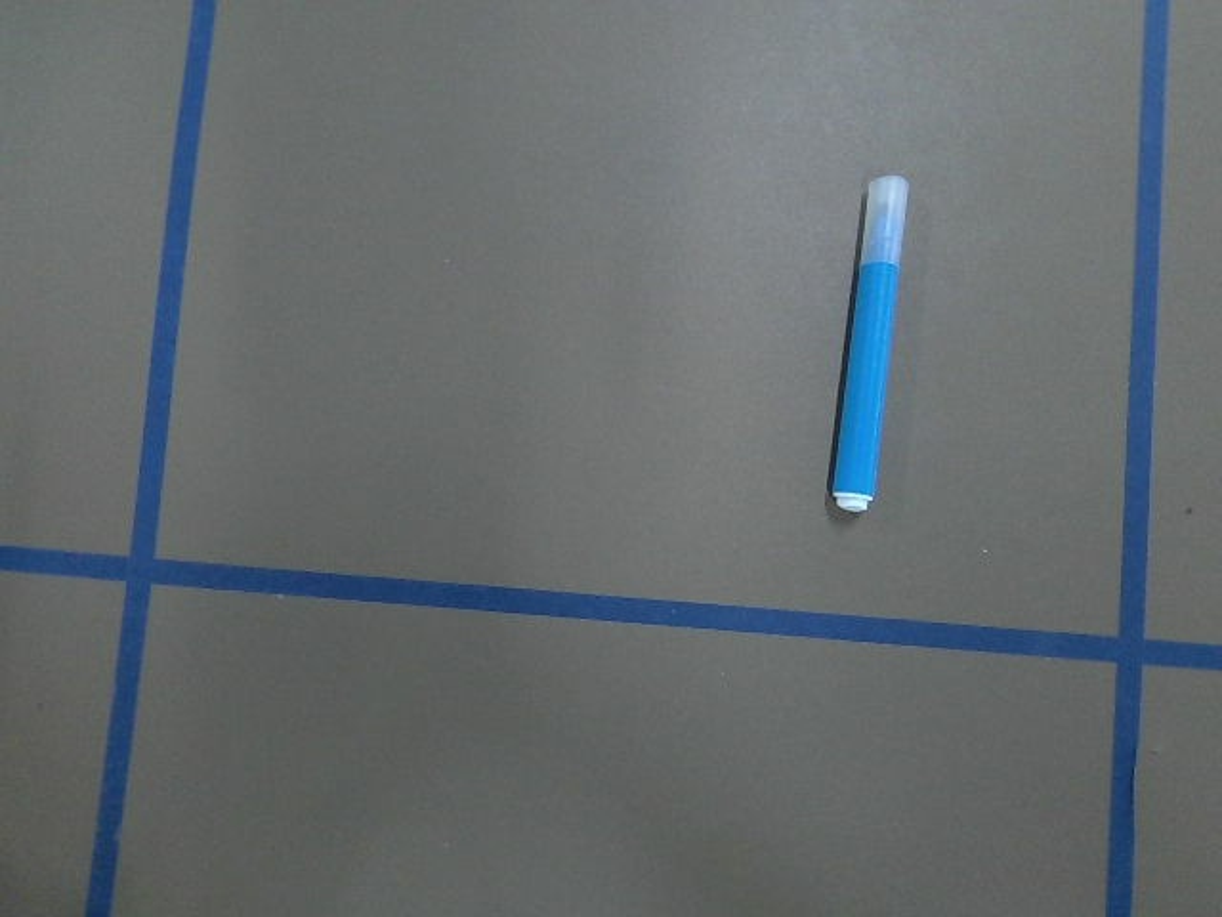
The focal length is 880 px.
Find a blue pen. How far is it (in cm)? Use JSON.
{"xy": [854, 482], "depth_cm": 33.9}
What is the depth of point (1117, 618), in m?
0.35
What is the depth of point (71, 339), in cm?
36.1
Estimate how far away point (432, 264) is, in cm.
36.2
